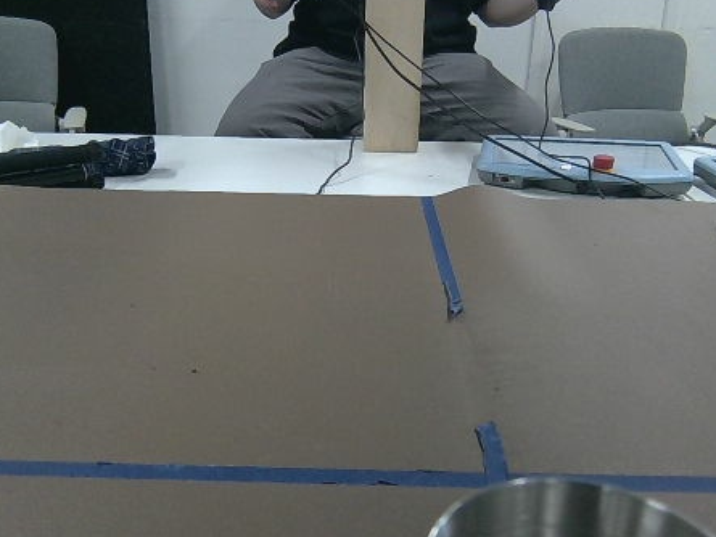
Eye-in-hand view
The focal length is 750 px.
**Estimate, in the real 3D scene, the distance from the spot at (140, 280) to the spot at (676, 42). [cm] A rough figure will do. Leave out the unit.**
227

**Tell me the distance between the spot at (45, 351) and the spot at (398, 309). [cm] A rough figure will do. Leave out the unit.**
20

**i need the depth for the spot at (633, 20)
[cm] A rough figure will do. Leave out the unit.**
246

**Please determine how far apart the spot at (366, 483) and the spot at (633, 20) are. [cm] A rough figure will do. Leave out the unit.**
250

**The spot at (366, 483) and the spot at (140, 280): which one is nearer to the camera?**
spot at (366, 483)

